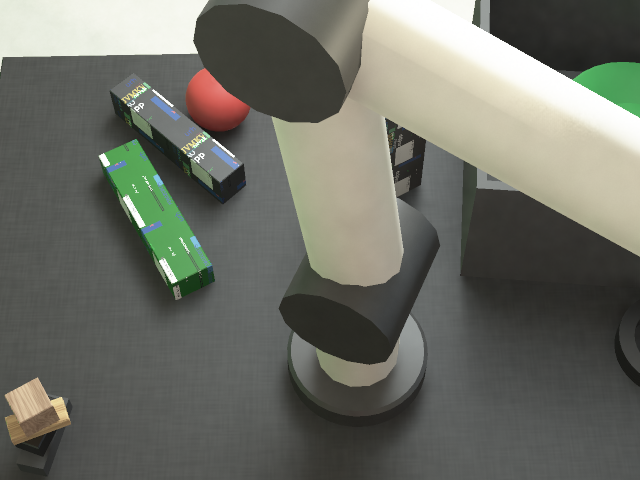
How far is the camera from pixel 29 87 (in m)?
1.416

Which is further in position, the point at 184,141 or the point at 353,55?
the point at 184,141

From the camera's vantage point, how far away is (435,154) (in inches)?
53.55

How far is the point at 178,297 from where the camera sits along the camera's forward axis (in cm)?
126.2

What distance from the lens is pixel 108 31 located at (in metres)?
2.685

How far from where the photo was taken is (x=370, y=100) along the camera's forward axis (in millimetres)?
782

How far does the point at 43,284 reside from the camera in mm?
1276

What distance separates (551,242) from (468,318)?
4.78 inches

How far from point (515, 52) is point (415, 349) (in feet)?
1.550

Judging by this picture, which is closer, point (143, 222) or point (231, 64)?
point (231, 64)

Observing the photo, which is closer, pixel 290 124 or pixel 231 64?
pixel 231 64

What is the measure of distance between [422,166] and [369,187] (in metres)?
0.412

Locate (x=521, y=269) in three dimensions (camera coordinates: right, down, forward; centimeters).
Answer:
(21.3, 3.1, 125.5)

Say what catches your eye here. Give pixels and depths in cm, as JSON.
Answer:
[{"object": "box", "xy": [178, 138], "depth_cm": 132.0}]

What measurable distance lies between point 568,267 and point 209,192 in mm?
403

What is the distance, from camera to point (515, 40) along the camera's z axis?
1.380 metres

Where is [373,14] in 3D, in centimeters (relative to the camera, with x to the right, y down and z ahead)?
(3.4, -14.3, 75.4)

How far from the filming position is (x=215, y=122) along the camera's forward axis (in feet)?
4.387
